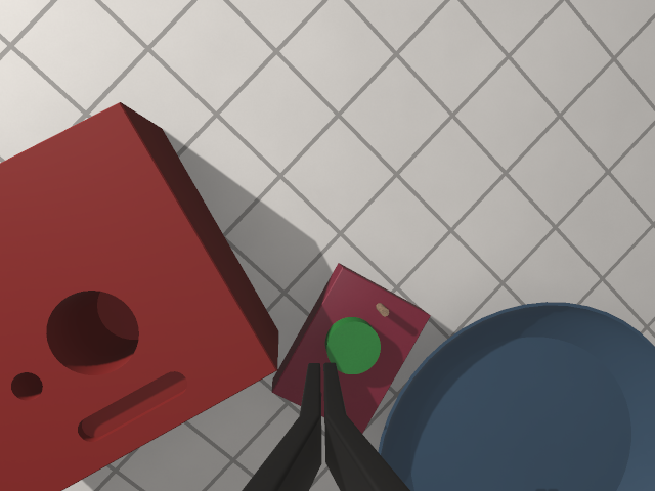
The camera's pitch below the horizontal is 81°.
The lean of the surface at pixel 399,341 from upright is 90°.
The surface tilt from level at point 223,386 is 0°.
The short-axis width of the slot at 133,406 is 11 mm.
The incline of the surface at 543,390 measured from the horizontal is 0°.
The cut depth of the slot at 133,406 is 3 mm.
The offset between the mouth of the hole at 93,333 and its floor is 42 mm.
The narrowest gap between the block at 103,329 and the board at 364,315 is 10 mm.
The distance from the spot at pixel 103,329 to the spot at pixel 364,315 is 130 mm.
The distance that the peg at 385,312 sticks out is 11 mm.
